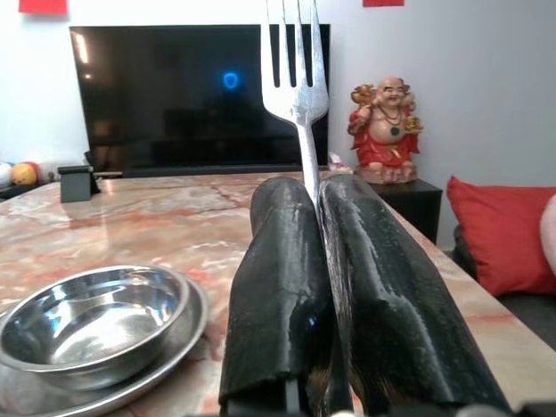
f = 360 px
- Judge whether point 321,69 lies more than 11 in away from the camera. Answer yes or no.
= no
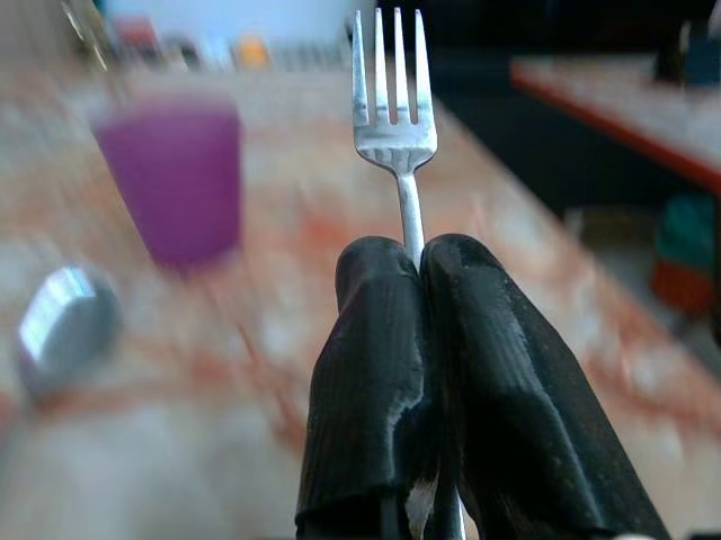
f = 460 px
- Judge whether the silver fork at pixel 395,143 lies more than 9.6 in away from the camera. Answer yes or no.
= no
